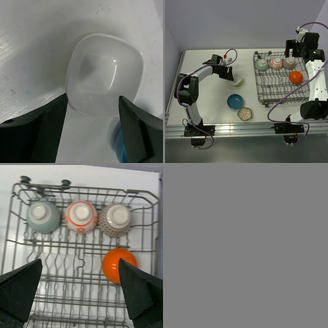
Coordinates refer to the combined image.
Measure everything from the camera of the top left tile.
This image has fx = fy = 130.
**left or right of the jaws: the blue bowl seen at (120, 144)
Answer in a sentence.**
To reach the blue bowl seen at (120, 144), the hand has to go right.

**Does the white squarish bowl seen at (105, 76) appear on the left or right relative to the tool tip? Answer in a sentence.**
The white squarish bowl seen at (105, 76) lies to the gripper's right.

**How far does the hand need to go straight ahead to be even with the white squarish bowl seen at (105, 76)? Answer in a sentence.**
In the pointing direction, the distance still to close between the jaws and the white squarish bowl seen at (105, 76) is 6.4 centimeters.

